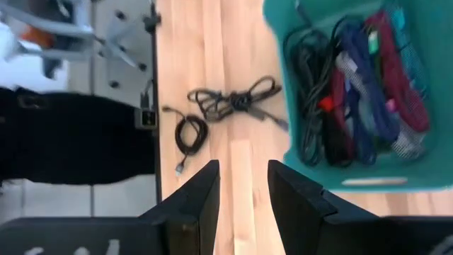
Seen from the gripper's frame, the fingertips reach the teal bin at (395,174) by moving 197 mm to the right, 95 mm down and 147 mm forward.
